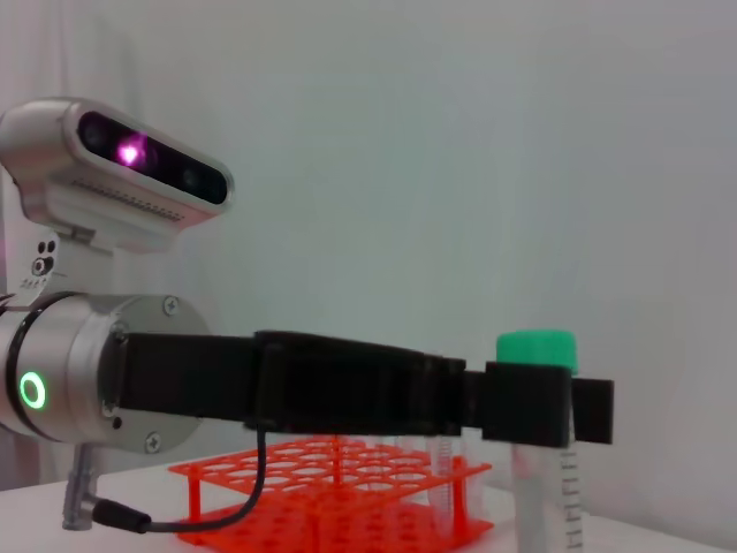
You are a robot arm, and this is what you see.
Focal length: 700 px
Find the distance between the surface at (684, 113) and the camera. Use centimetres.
About 52 cm from the camera.
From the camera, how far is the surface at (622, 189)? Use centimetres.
About 56 cm.
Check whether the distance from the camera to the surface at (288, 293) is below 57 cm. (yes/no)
no
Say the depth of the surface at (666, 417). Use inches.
Maybe 21 in.
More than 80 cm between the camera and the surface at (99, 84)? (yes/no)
yes
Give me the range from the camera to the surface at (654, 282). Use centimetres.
Somewhere near 54 cm.
